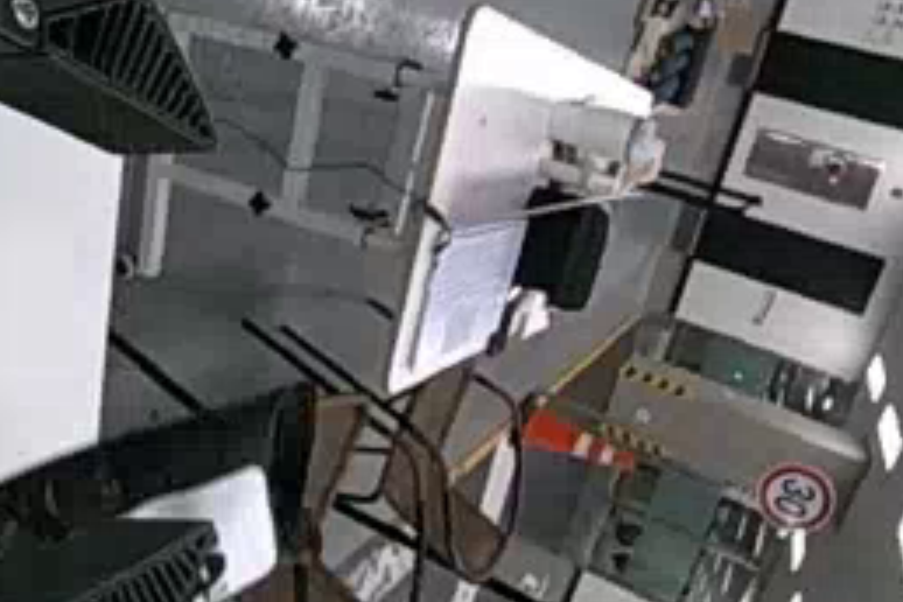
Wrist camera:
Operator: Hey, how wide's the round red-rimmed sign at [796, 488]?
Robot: My estimate is 45 centimetres.
